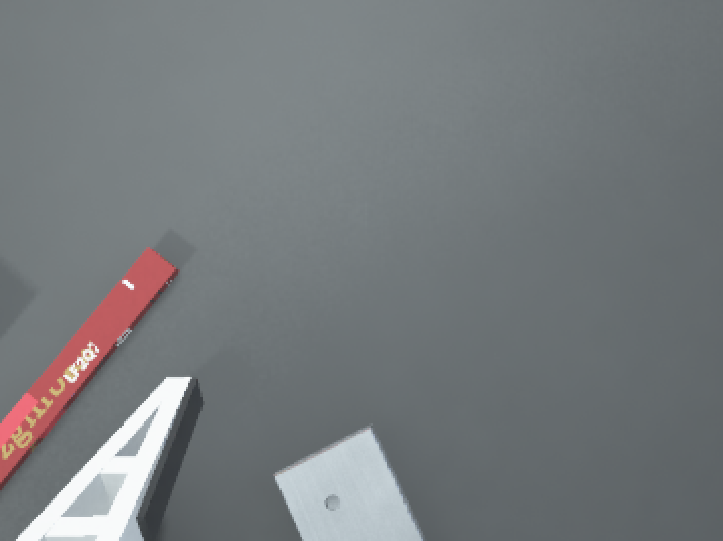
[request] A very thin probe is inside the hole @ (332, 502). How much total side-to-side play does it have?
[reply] 0.5 cm.
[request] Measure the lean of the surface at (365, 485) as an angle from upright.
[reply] 90°.
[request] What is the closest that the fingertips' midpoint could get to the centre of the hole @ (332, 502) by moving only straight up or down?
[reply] 5.1 cm.
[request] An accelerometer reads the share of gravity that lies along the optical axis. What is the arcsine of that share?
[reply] 81°.
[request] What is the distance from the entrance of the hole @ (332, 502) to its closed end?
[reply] 0.3 cm.
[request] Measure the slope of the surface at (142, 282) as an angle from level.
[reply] 0°.
